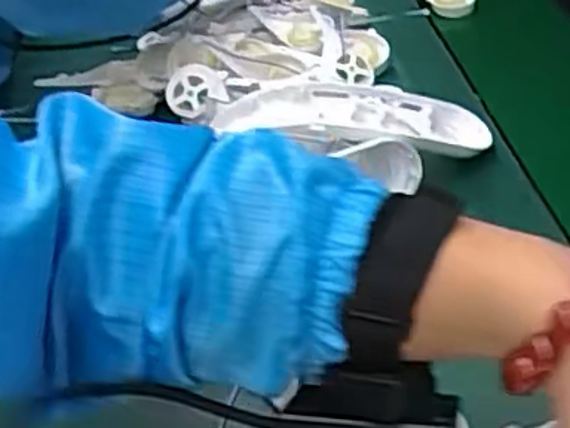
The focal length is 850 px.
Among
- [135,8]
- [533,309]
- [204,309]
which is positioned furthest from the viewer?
[135,8]

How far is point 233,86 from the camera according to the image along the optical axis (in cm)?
67.8

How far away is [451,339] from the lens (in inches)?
12.73

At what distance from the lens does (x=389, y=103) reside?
2.036 feet

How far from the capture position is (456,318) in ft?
1.045

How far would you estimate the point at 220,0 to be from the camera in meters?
0.830

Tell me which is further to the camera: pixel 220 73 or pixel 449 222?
pixel 220 73

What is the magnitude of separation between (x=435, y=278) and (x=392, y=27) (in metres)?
0.451

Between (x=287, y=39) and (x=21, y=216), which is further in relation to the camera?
(x=287, y=39)

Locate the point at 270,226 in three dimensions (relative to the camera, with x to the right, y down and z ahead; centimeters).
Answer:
(-0.5, 0.4, 32.8)

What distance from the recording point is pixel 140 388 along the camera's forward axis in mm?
351

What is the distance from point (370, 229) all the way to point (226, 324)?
0.064m

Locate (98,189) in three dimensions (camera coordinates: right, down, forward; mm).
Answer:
(-68, -10, 339)

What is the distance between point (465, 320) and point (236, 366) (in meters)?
0.091

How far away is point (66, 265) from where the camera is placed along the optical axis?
33.8 centimetres

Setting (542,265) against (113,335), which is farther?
(113,335)

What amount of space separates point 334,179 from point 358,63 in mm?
381

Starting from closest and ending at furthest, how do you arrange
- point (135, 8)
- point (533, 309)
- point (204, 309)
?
point (533, 309), point (204, 309), point (135, 8)

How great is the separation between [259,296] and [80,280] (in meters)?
0.065

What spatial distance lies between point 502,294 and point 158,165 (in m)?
0.137

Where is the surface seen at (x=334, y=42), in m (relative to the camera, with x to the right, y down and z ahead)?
(0.041, -0.145, 0.719)

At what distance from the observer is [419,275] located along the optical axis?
12.62 inches

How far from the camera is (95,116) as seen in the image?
0.350 metres
